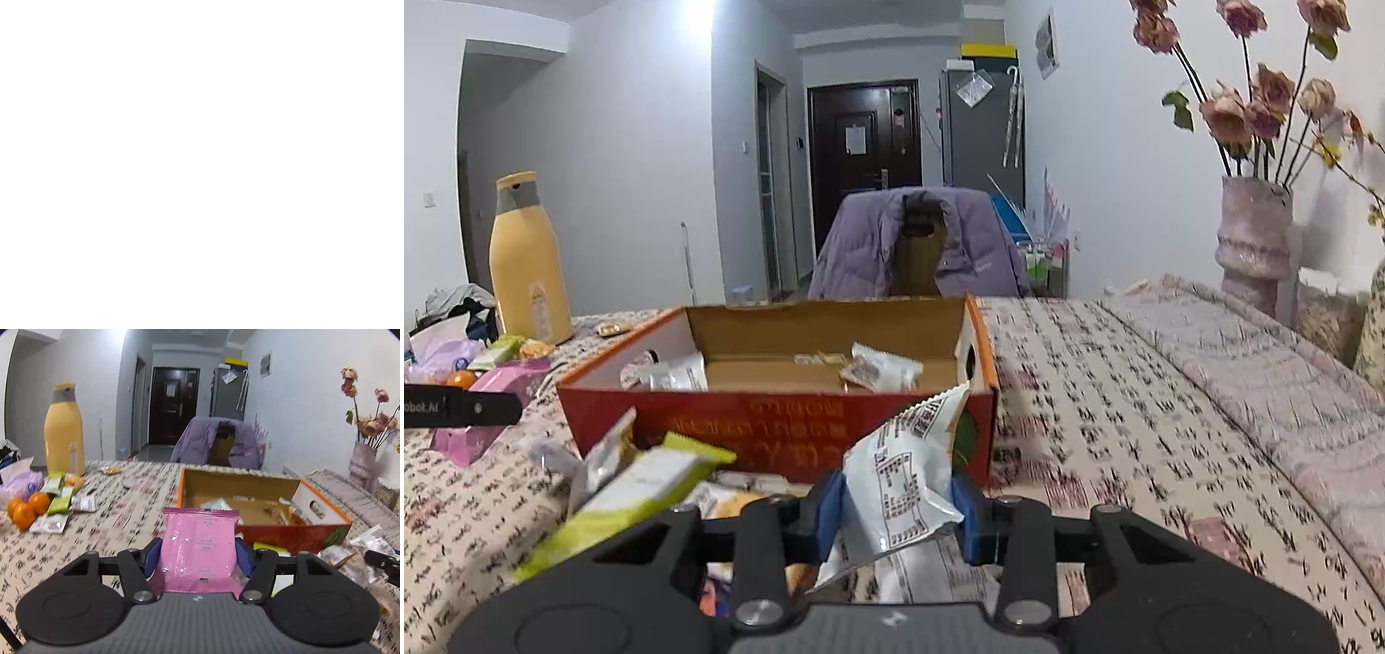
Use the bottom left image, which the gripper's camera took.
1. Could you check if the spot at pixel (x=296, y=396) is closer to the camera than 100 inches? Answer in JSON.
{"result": true}
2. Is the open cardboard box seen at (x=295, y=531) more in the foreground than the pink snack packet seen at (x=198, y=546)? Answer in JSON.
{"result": false}
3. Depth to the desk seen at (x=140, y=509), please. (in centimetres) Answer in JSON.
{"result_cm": 38.3}
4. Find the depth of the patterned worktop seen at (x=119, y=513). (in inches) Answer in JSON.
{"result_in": 14.2}
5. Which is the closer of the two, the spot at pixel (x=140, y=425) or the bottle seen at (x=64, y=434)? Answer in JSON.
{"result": "bottle seen at (x=64, y=434)"}
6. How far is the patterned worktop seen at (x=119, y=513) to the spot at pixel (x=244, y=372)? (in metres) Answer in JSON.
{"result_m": 3.181}
